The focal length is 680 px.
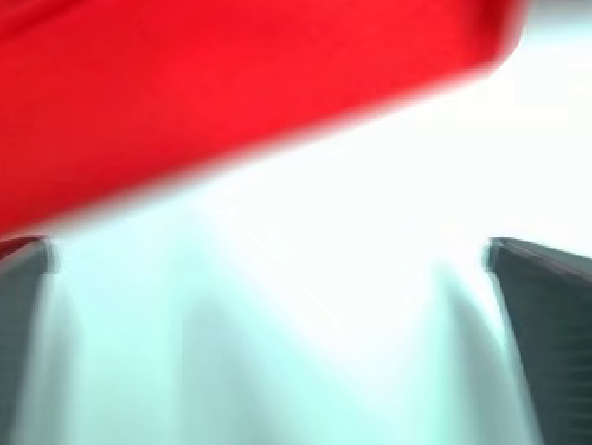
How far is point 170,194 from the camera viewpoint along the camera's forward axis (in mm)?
130

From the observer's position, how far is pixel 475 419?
11.0cm

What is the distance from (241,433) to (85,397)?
2.8cm

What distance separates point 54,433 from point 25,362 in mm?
28

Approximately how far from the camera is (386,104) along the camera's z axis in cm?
13.8

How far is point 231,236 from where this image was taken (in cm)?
12.7

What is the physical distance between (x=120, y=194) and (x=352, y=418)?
5.8 cm

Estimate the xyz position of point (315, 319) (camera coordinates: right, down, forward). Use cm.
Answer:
(0.3, 1.7, 12.0)

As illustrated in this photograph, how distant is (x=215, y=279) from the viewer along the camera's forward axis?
124 millimetres

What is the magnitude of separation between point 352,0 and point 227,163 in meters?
0.047

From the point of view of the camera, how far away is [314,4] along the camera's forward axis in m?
0.145

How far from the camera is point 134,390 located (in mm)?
115

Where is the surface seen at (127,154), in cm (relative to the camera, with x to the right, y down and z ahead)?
(-3.3, -1.3, 13.1)

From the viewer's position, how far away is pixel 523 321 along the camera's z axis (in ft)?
0.317

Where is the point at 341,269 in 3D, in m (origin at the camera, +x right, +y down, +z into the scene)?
(0.008, 0.008, 0.123)

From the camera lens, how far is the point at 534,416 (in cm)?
9.4

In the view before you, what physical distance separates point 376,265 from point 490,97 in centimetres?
4.3

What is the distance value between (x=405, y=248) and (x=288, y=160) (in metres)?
0.030
